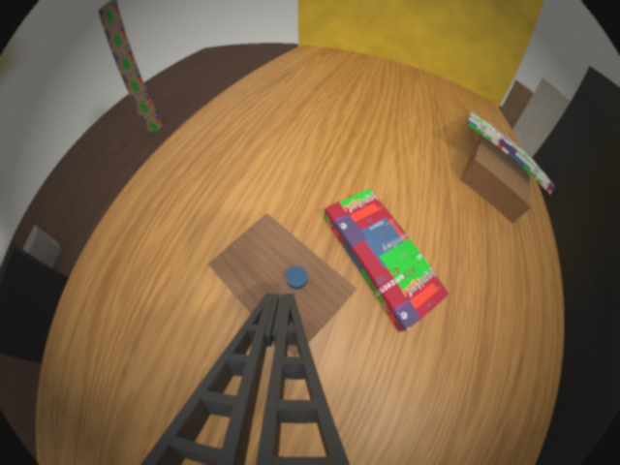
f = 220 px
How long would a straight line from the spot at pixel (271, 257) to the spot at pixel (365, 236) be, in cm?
6 centimetres
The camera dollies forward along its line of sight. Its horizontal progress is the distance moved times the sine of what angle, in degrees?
29°
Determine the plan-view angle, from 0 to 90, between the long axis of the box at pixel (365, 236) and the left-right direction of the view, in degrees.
61°
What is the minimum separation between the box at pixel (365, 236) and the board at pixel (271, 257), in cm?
1 centimetre
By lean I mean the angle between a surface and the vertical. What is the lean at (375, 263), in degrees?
90°
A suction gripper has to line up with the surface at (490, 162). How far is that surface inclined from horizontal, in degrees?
0°
